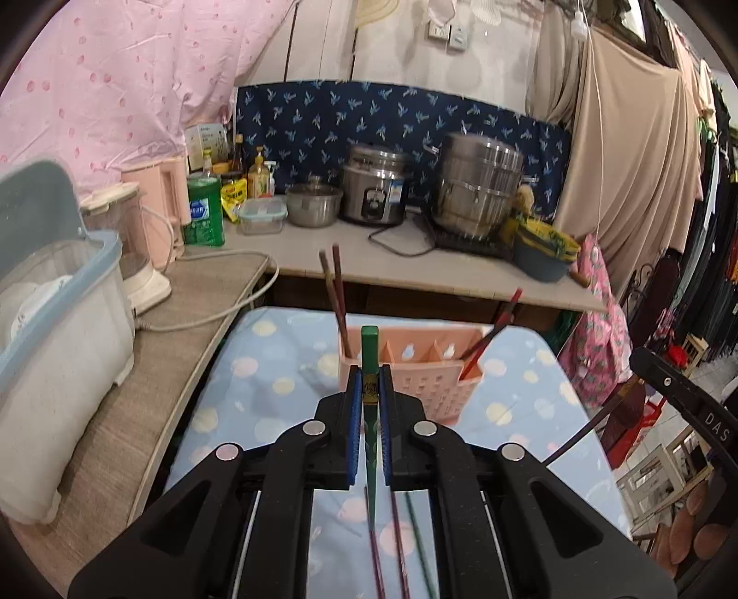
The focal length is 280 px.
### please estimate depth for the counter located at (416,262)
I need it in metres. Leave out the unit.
0.760

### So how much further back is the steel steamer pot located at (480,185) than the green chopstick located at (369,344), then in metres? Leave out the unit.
0.629

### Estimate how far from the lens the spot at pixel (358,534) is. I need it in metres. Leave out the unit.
0.244

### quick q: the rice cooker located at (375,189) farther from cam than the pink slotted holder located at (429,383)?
yes

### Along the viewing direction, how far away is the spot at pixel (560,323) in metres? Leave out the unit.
0.910

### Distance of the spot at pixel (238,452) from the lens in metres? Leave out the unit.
0.061

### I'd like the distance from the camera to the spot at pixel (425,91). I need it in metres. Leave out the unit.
0.869

